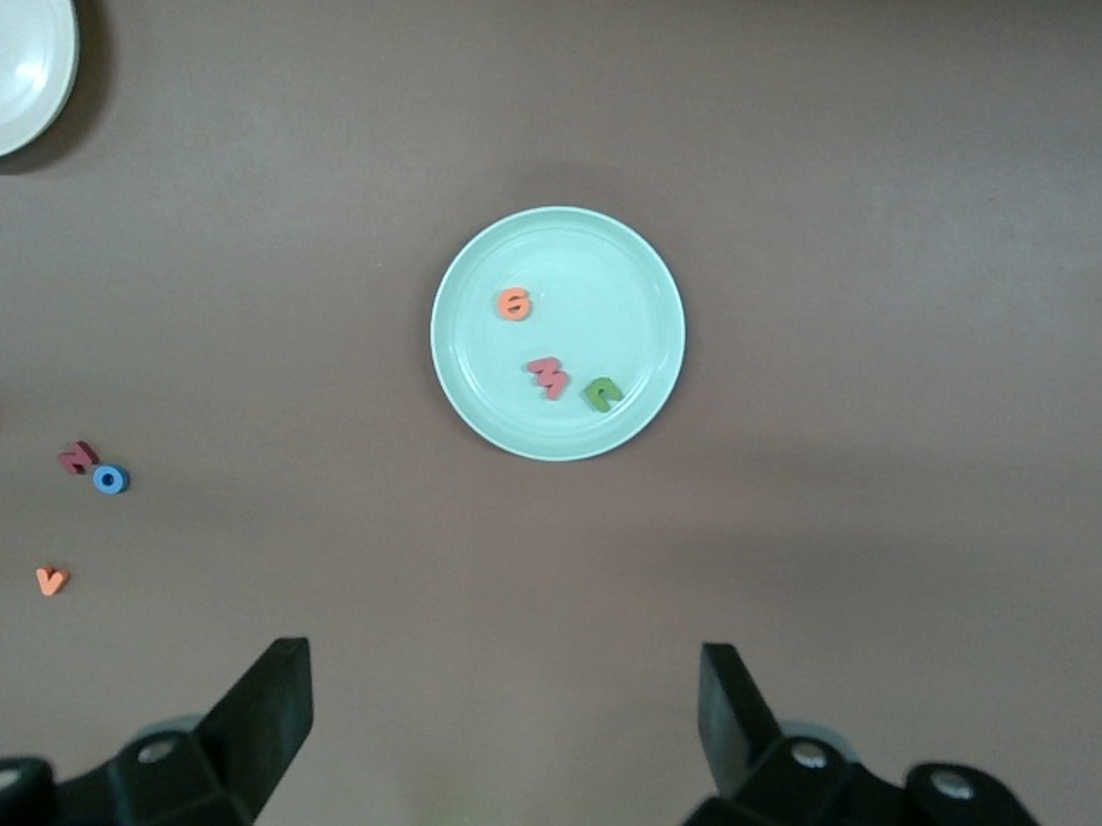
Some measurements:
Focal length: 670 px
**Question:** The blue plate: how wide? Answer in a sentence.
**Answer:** Measured across, the blue plate comes to 19.8 cm.

